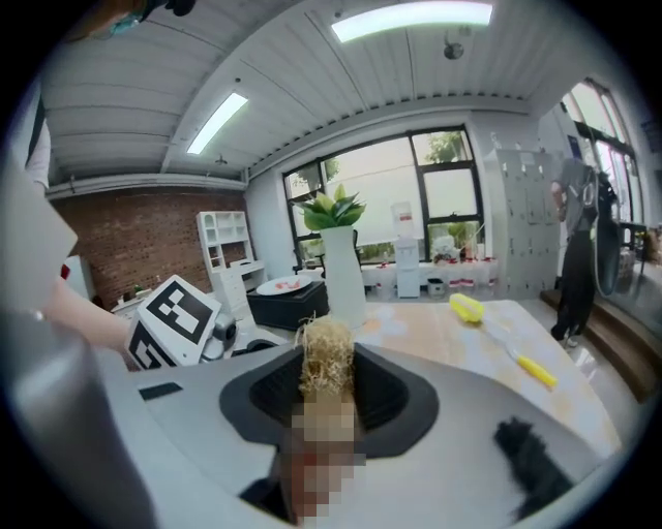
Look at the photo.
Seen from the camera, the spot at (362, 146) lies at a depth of 232.2 centimetres.
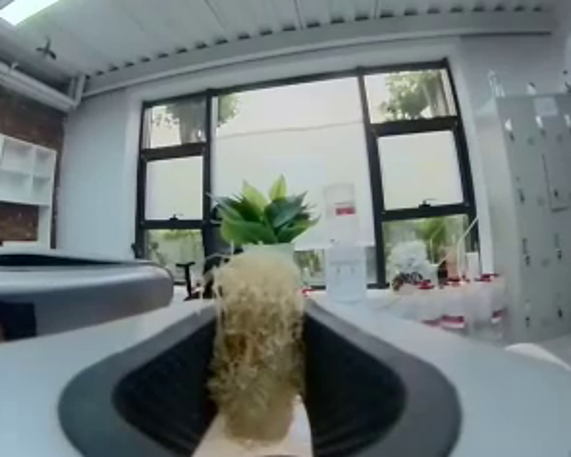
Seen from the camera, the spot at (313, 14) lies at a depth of 218.5 centimetres.
